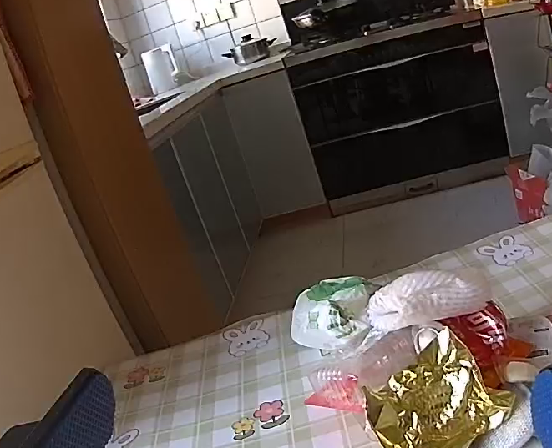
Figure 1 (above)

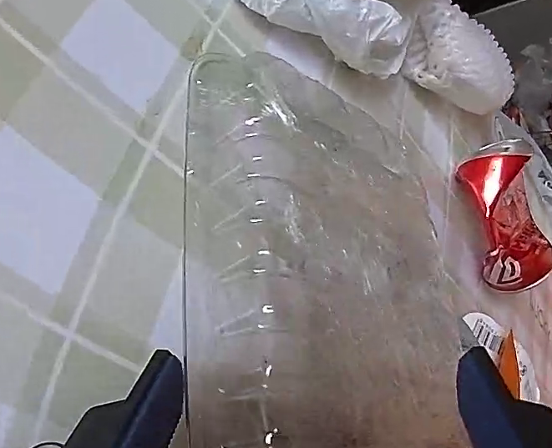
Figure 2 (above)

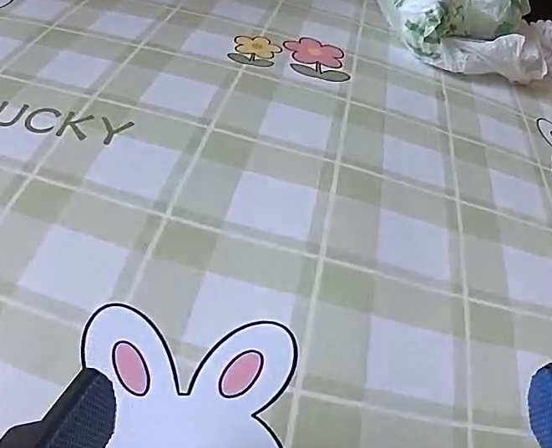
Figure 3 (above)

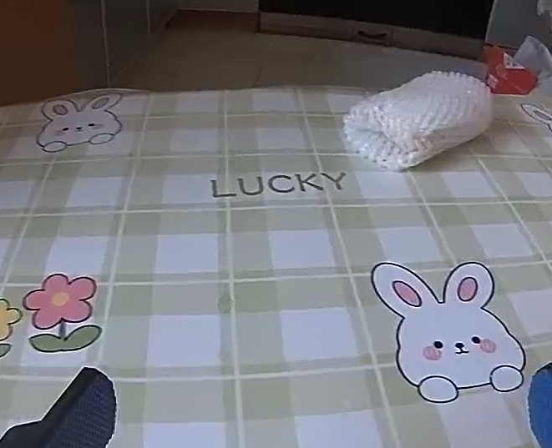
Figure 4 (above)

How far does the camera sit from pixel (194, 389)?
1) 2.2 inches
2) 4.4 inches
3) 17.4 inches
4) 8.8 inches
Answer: 4
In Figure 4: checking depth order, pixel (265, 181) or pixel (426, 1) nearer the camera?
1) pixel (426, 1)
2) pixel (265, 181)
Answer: 2
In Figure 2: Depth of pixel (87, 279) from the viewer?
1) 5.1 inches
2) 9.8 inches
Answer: 1
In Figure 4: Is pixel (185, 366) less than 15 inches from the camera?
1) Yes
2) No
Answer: 1
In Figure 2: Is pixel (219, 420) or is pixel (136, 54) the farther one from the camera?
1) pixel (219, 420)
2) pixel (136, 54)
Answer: 2
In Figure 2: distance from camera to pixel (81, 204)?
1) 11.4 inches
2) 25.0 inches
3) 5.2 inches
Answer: 3
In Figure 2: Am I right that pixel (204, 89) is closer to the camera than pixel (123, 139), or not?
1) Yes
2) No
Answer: 2
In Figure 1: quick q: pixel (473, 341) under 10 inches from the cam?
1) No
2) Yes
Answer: 1
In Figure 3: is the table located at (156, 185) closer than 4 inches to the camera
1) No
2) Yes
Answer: 1
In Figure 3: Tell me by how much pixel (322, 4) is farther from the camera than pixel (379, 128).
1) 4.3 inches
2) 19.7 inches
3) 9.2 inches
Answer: 1
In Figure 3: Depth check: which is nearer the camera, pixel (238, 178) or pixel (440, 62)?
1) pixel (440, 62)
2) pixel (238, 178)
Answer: 2
